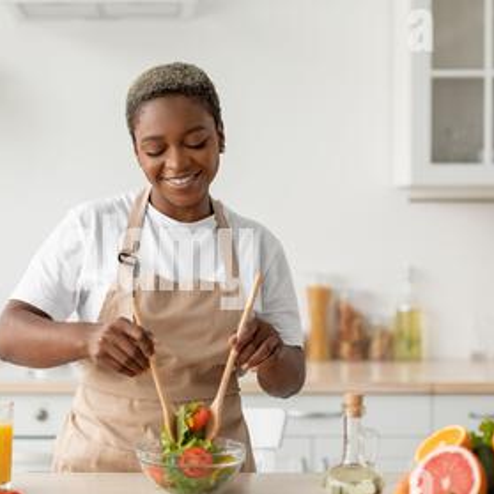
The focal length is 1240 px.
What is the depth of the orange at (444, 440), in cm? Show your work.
Edge pixels: (415, 452), (470, 436)
Real size ≈ 8.6 cm
Size in the image = √((470 − 415)² + (452 − 436)²) = 57 px
Depth = focal length × real size ÷ size in the image = 1240 × 8.6 ÷ 57 = 187.1 cm
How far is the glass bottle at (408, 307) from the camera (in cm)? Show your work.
Edge pixels: (408, 264), (408, 361)
Real size ≈ 30.5 cm
Size in the image = 361 − 264 = 97 px
Depth = focal length × real size ÷ size in the image = 1240 × 30.5 ÷ 97 = 389.9 cm
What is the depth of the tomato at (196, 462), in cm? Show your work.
Edge pixels: (179, 462), (212, 462)
Real size ≈ 5.1 cm
Size in the image = 212 − 179 = 33 px
Depth = focal length × real size ÷ size in the image = 1240 × 5.1 ÷ 33 = 191.6 cm
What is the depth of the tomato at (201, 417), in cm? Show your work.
Edge pixels: (200, 406), (200, 431)
Real size ≈ 4.0 cm
Size in the image = 431 − 406 = 25 px
Depth = focal length × real size ÷ size in the image = 1240 × 4.0 ÷ 25 = 198.4 cm
